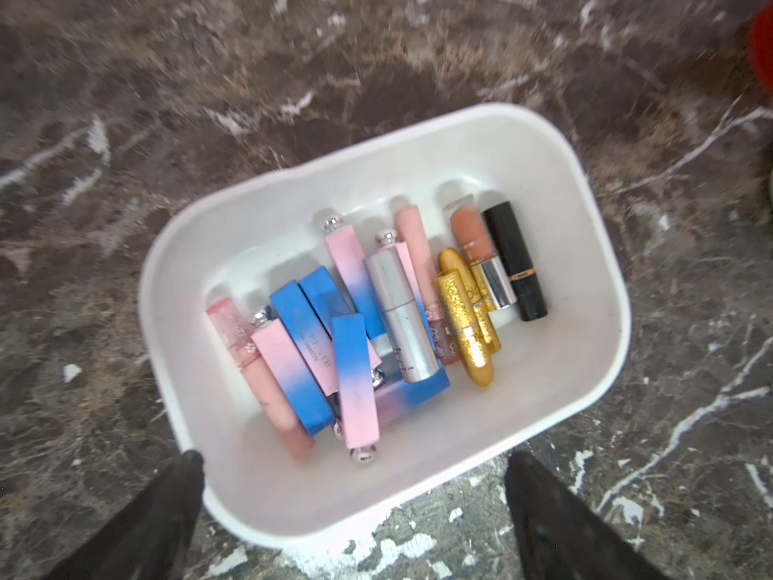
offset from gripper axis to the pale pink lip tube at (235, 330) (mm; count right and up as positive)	(-74, -37)
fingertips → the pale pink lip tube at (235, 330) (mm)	140
